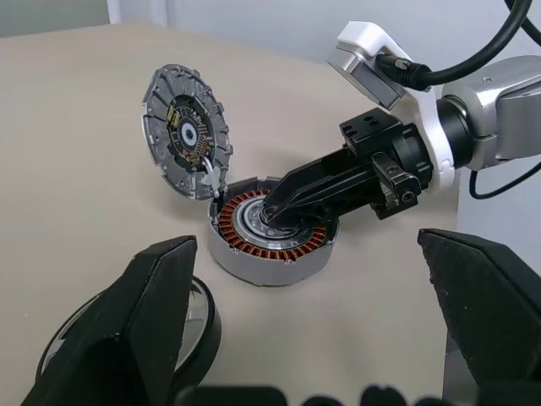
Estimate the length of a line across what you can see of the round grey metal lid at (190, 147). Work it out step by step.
Physical size ~ 8.5 cm
Edge pixels: (169, 65), (203, 199)
Size in the image = sqrt((203 - 169)**2 + (199 - 65)**2) = 138 px
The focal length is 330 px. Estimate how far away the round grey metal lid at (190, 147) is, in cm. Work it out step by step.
Depth = focal length * physical size / size in the image = 330 * 8.5 / 138 = 20.3 cm
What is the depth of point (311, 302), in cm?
20.1
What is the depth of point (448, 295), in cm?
8.8
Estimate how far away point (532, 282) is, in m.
0.065
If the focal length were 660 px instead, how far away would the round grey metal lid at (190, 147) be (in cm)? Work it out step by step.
Depth = focal length * physical size / size in the image = 660 * 8.5 / 138 = 40.7 cm
